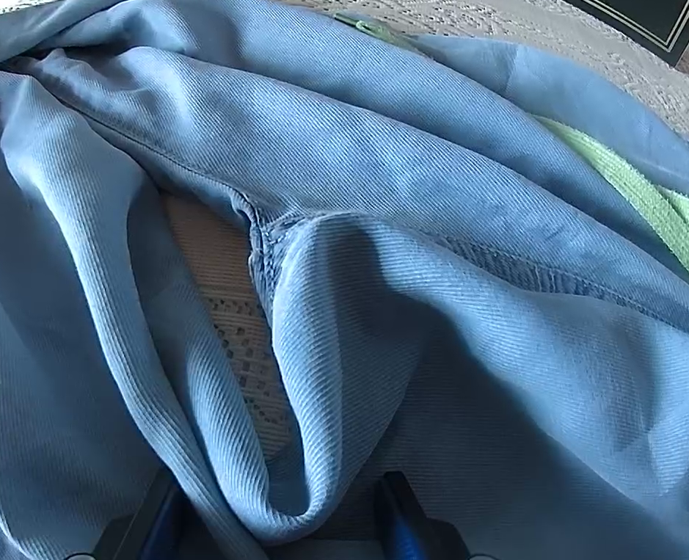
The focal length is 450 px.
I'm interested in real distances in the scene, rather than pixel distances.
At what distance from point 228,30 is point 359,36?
59mm

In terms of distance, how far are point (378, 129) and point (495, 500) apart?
0.398 ft

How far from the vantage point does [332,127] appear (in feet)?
0.483

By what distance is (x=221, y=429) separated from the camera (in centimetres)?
10.4

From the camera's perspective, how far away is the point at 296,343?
0.338 feet

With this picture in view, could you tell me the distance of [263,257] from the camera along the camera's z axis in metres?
0.129

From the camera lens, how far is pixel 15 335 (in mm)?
108

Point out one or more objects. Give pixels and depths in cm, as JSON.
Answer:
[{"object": "trousers", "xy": [351, 236], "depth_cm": 11.7}]

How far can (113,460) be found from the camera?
0.346 feet

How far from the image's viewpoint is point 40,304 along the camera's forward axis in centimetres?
12.1

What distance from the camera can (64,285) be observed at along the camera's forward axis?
12.7 cm

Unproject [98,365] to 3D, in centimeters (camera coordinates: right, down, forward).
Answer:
(-7.4, 2.4, 12.0)

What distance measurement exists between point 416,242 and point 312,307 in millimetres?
34

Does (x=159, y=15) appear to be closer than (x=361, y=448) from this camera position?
No

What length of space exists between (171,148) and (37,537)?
13.2 centimetres

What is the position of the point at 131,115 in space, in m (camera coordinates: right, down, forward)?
(-0.078, -0.067, 0.152)

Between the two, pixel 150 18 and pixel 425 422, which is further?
pixel 150 18
